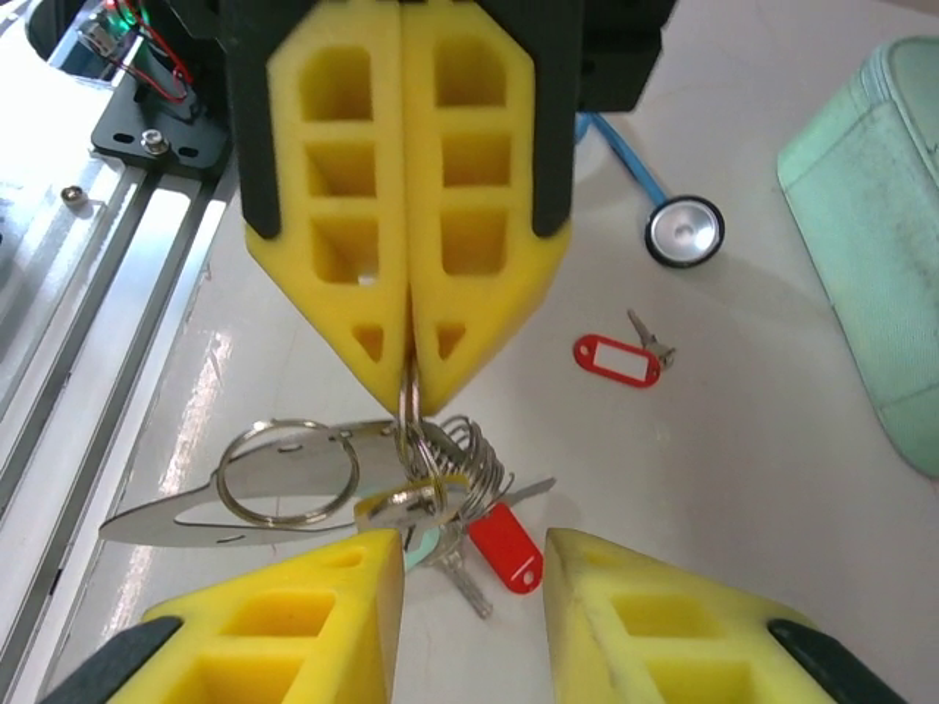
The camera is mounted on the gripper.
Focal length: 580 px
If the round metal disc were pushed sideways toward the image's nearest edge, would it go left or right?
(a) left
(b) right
b
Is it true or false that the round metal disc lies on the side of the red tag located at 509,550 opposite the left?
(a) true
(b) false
a
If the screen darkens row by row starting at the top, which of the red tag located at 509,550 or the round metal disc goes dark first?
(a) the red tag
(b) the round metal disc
b
